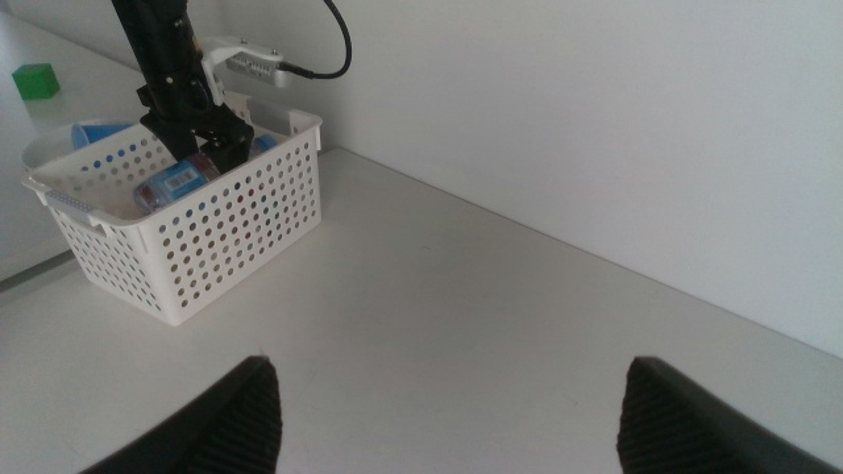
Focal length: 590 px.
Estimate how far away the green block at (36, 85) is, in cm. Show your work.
Physical span ~ 6.2 cm
Edge pixels: (30, 64), (41, 98)
Apparent span = sqrt((41 - 30)**2 + (98 - 64)**2) = 36 px
Distance from the camera = focal length * physical span / apparent span = 590 * 6.2 / 36 = 101.6 cm
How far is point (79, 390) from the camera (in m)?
0.57
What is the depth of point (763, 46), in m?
0.49
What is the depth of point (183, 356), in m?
0.60
